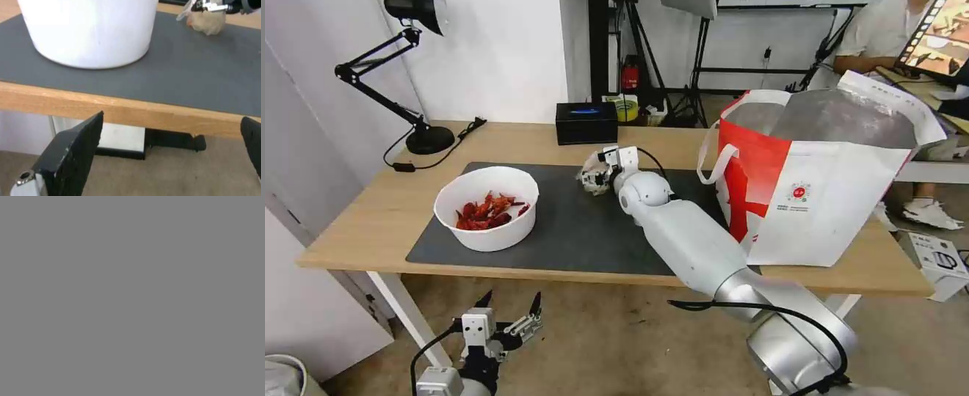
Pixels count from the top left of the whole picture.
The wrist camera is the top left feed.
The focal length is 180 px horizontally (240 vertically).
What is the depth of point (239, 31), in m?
0.505
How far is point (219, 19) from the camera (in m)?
0.432
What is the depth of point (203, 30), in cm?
44.7
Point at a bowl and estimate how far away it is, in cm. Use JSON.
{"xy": [88, 22], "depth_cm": 22.0}
